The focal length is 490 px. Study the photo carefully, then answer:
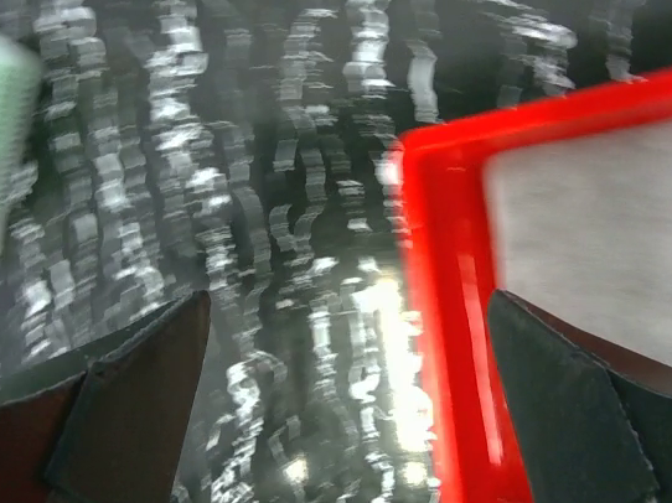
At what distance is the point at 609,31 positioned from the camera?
0.311m

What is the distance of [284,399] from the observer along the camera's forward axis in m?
0.455

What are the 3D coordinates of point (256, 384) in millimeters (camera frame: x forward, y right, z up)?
(469, -76, -127)

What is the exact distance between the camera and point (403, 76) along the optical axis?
14.90 inches

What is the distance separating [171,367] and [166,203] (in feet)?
1.358

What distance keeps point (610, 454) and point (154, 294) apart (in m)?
0.502

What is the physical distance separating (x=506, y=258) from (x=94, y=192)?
0.455 meters

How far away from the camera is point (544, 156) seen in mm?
306

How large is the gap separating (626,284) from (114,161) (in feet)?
1.643

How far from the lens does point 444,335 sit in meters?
0.302

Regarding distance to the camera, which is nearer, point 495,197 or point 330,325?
point 495,197

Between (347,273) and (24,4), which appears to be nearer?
(347,273)

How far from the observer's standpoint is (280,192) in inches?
17.28

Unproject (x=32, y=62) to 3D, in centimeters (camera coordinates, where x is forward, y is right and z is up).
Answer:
(55.3, -34.4, 21.5)

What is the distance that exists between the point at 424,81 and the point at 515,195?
120 millimetres

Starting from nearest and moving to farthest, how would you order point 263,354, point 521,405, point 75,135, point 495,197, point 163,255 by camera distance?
point 521,405 → point 495,197 → point 263,354 → point 163,255 → point 75,135

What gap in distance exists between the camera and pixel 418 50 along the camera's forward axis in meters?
0.371

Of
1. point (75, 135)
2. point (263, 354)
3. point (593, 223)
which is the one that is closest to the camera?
point (593, 223)

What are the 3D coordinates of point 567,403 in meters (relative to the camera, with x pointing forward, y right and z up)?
(0.095, 0.046, -0.030)

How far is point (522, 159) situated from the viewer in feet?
1.023

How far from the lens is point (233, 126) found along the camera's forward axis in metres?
0.458

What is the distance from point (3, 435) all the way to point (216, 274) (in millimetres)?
423
